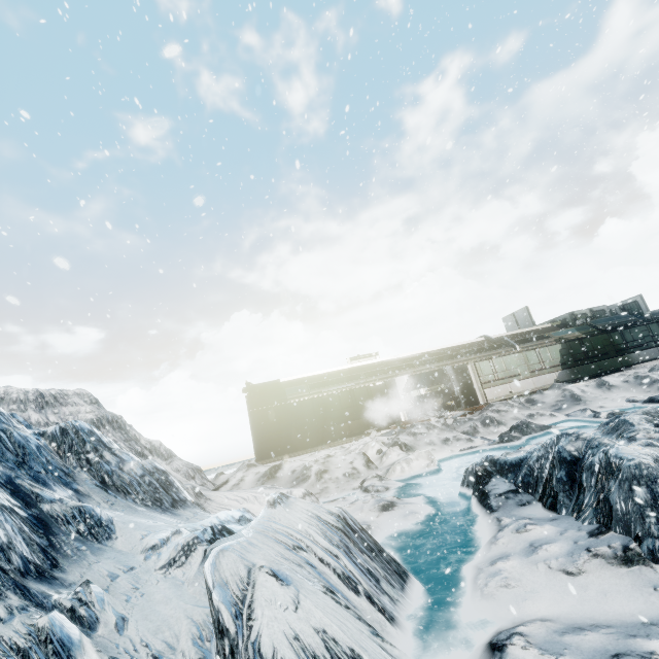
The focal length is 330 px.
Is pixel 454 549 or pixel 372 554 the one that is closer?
pixel 372 554

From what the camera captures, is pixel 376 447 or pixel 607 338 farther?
pixel 607 338

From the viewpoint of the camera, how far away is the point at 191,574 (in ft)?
15.1

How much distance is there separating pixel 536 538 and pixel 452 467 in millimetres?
7659

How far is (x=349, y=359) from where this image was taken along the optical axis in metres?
26.0

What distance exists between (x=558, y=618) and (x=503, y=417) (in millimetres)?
14025

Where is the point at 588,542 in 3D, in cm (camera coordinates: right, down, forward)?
(344, 283, 438)

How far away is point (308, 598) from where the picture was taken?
3527 mm

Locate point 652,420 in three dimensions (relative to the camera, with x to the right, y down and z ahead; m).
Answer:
(9.45, 2.67, 9.65)

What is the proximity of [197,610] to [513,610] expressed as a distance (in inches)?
147

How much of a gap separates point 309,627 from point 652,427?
34.9 feet

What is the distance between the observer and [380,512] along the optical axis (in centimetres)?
790

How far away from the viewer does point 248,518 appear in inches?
237

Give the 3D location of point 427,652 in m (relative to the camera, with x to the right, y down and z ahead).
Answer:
(1.13, 3.70, 3.78)

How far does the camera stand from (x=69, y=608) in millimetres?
3977

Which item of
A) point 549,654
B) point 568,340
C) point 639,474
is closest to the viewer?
point 549,654

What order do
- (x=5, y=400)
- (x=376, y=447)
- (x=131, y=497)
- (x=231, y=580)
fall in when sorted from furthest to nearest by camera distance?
(x=376, y=447) > (x=5, y=400) > (x=131, y=497) > (x=231, y=580)

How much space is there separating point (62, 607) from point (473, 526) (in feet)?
21.6

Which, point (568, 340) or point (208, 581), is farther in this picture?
point (568, 340)

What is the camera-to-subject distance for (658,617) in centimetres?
311

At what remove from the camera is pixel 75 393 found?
487 inches

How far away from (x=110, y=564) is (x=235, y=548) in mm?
2442

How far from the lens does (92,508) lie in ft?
19.1
